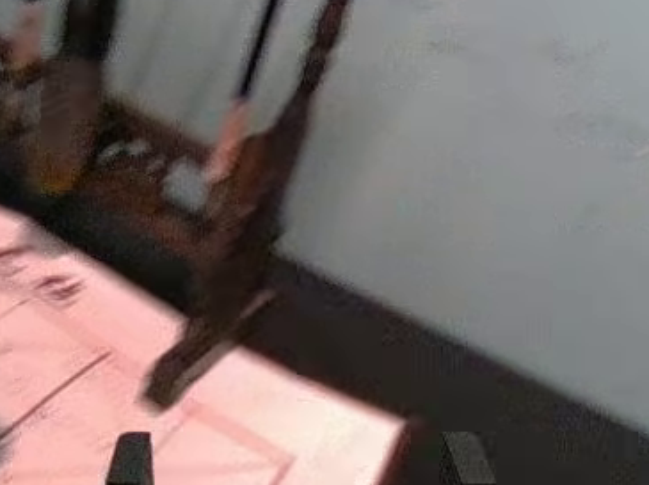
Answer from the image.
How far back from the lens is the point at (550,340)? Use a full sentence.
The estimated depth of the point at (550,340) from the camera is 435 mm.

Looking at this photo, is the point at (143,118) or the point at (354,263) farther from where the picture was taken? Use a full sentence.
Between the point at (143,118) and the point at (354,263), the one lying at greater depth is the point at (354,263).

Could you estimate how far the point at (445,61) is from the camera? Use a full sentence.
From the viewpoint of this photo, the point at (445,61) is 399 mm away.

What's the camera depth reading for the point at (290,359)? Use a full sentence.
The camera depth at the point at (290,359) is 374 mm.

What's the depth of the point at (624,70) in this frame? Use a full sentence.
The estimated depth of the point at (624,70) from the camera is 374 mm.

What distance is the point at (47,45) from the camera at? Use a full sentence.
Relative to the camera, the point at (47,45) sits at a depth of 475 mm.

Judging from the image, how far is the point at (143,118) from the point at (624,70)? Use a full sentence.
The distance separating the point at (143,118) and the point at (624,70) is roughly 248 mm.

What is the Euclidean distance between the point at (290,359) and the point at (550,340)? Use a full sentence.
The real-world distance between the point at (290,359) and the point at (550,340) is approximately 165 mm.

